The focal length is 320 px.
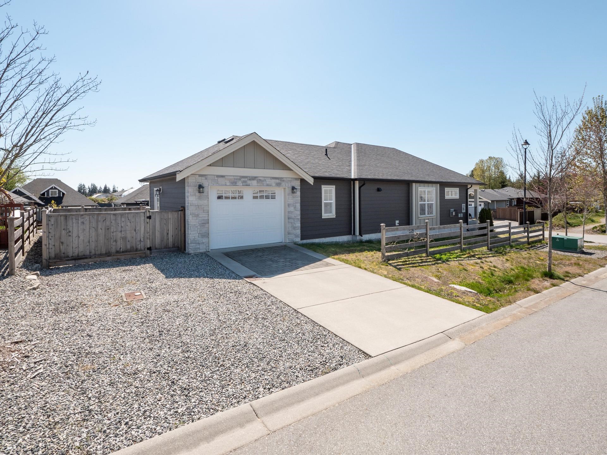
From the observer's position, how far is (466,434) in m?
2.96

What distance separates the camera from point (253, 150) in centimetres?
1225

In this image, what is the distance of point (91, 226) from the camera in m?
9.77

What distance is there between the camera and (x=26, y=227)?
11.3 meters

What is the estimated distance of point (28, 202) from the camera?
2202 cm

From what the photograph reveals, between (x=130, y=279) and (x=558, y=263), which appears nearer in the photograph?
(x=130, y=279)

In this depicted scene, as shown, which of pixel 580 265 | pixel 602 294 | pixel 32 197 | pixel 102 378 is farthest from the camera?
pixel 32 197

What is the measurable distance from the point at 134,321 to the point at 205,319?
117 cm

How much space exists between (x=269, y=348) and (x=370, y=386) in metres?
1.53

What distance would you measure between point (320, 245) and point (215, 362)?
970cm

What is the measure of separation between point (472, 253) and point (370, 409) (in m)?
11.0

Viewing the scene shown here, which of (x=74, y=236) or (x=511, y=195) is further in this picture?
(x=511, y=195)

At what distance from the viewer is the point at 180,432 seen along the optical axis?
2.88 metres

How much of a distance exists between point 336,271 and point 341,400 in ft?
19.5

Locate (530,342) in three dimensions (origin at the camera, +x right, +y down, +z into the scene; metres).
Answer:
(3.66, 1.85, 5.08)

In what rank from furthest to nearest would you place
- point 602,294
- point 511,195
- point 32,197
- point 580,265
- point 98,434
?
point 511,195, point 32,197, point 580,265, point 602,294, point 98,434

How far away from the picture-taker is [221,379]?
148 inches

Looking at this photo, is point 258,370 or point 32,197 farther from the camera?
point 32,197

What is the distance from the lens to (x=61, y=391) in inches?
133

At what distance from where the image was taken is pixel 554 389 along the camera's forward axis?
3715mm

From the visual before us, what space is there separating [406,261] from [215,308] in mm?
6942

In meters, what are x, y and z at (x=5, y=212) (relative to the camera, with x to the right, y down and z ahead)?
(-10.35, -0.53, 10.94)

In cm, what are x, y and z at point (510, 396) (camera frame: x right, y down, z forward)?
(233, 191, 355)
